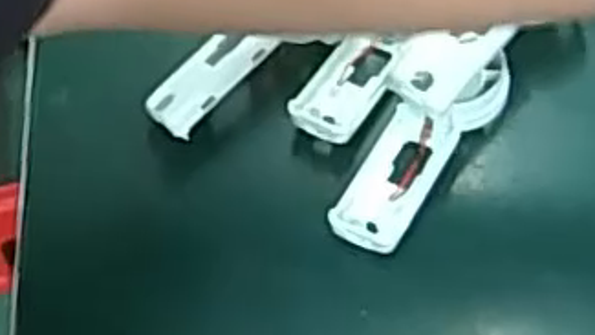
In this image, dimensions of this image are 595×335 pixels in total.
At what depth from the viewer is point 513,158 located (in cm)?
42.1

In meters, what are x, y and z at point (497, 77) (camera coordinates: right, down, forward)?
(0.072, -0.033, 0.389)

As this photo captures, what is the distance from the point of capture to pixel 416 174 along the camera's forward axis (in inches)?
15.05

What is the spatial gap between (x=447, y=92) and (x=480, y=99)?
0.058ft

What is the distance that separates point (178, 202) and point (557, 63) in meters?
0.153

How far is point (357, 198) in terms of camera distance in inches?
14.58

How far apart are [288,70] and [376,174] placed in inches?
2.44

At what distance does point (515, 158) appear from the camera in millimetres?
421

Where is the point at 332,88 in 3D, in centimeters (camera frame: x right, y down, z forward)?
(1.3, -2.9, 39.5)

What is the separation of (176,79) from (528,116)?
0.135 meters

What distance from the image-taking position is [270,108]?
41.4cm

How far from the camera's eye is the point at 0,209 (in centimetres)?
115.3

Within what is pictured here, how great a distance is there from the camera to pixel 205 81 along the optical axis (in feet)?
1.302

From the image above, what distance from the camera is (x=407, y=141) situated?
1.286 ft

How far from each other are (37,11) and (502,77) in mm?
179

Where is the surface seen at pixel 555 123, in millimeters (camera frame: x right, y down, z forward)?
(100, -17, 416)

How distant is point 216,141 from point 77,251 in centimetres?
6.5

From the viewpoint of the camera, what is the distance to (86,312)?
407 millimetres
